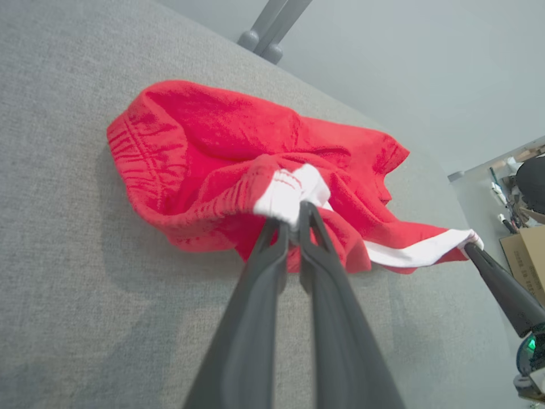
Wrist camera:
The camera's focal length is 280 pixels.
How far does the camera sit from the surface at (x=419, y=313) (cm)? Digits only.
35.3

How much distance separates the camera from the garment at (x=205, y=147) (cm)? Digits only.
20.6

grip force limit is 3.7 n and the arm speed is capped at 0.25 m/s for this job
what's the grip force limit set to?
3.7 n

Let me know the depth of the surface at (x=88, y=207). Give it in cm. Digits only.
17.5

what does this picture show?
two robot grippers are holding a red and white piece of clothing over a grey surface.

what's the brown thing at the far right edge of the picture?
it looks like a cardboard box.

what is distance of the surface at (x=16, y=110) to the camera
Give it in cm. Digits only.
17.0

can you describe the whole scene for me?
a crumpled red garment with white trim lies on a grey surface. the dark jaws of the gripper are holding it near the middle, and another dark gripper on the right is holding its far end. there's some clutter, including a cardboard box, off the edge of the surface on the right.

